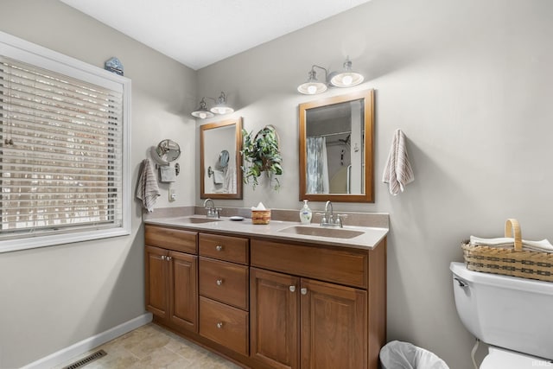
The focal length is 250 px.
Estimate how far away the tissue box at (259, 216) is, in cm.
204.7
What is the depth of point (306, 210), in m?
1.960
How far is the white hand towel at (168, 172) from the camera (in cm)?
244.8
